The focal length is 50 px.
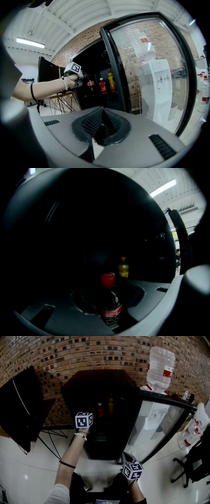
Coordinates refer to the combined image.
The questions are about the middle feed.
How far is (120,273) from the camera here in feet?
0.856

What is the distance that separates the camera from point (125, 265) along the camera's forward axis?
26.7 centimetres

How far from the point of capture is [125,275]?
250mm

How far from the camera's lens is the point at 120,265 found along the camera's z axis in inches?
10.73
